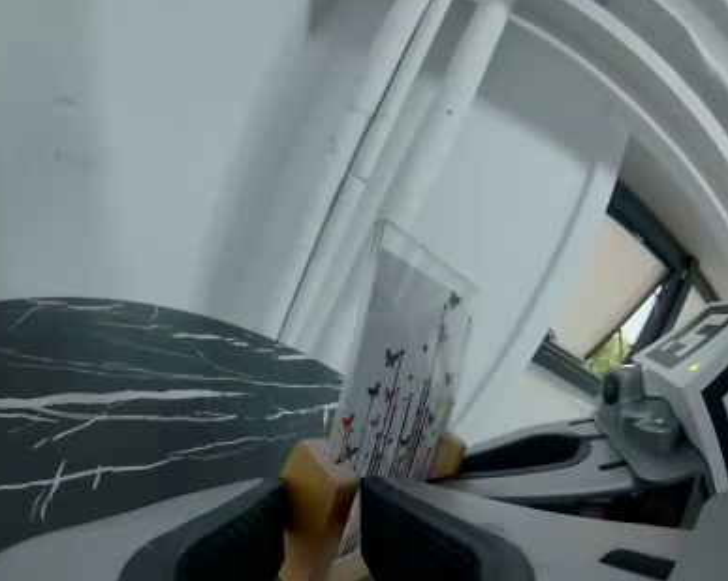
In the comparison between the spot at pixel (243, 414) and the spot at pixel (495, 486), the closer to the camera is the spot at pixel (495, 486).
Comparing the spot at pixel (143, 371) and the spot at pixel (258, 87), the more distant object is the spot at pixel (258, 87).
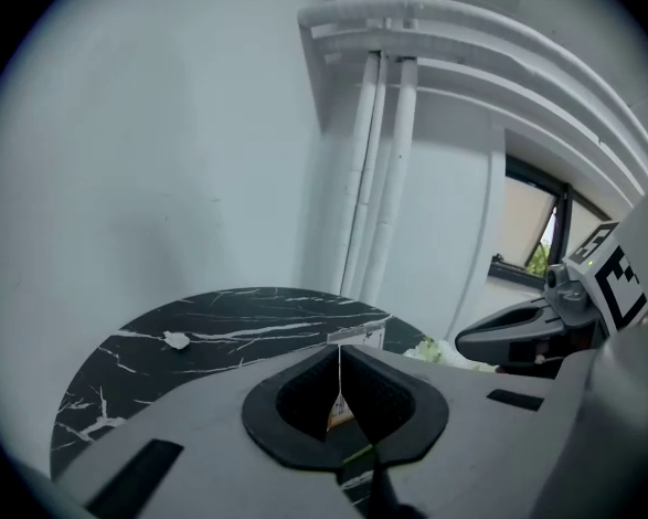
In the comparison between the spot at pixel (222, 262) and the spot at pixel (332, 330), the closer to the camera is the spot at pixel (332, 330).
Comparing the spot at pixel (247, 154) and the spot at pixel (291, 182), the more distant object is the spot at pixel (291, 182).
